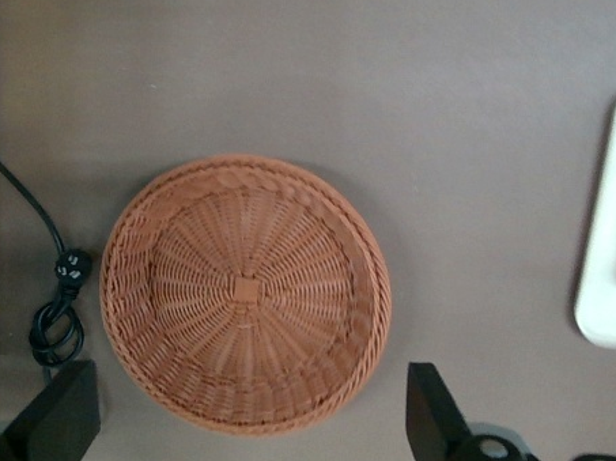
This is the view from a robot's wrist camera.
(1) Would the gripper still be short of the basket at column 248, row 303 after advancing 90 centimeters in the direction it points? Reply YES or NO.
Solution: NO.
(2) Right or left: which way to slide the gripper toward the basket? Answer in a sentence.
Solution: The answer is left.
